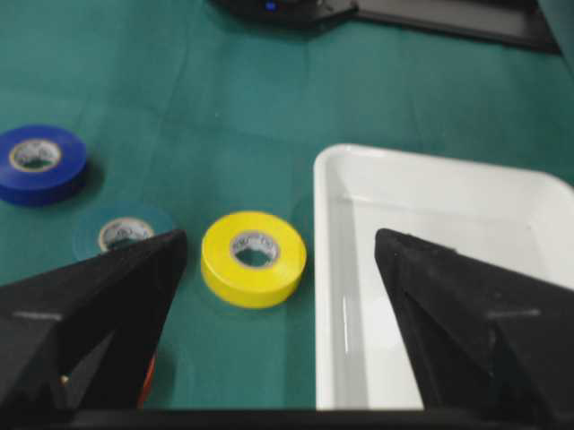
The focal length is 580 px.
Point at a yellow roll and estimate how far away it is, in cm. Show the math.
Location: (246, 286)
Endpoints: (201, 259), (305, 259)
Apparent size = 305 - 201 = 104 px
True size: about 7.3 cm
Distance from the camera = focal length * true size / apparent size = 580 * 7.3 / 104 = 40.7 cm
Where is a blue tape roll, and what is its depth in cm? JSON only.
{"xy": [42, 157], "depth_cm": 45.2}
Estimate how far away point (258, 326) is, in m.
0.39
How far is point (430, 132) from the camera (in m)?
0.58
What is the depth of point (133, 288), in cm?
11.8
